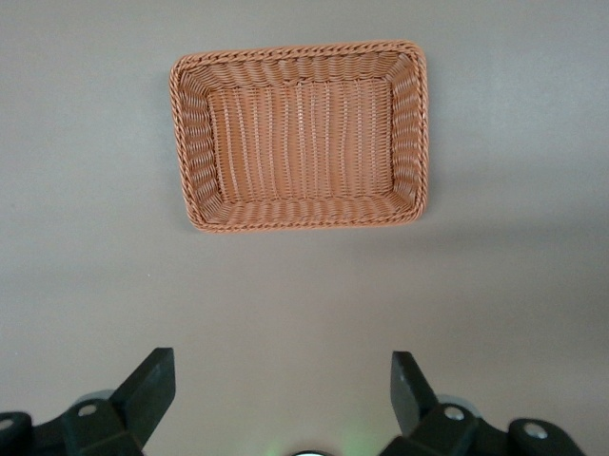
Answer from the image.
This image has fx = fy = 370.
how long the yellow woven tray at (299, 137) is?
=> I make the yellow woven tray at (299, 137) about 34.4 cm.
